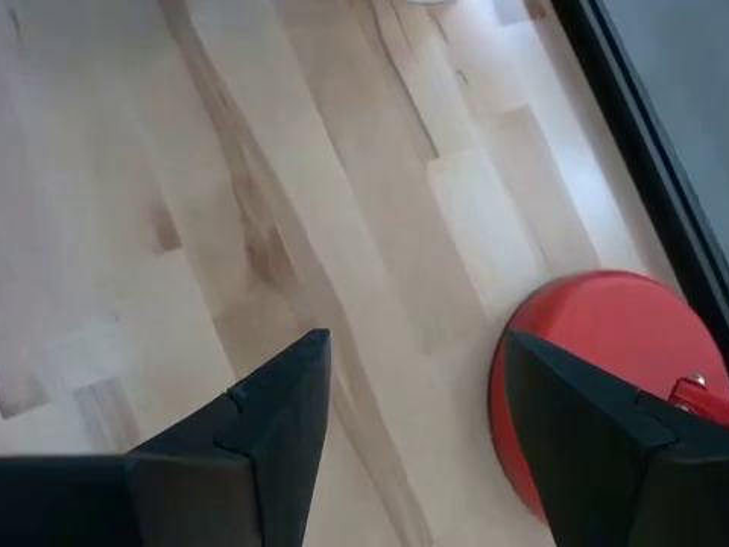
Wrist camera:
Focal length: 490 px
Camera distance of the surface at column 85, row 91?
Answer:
23.2cm
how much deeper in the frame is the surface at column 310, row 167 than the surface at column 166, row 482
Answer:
21.8cm
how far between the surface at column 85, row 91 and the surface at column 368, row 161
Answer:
13.8cm
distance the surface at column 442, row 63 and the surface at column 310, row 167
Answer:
10.8cm
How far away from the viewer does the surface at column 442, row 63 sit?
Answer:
29.1cm
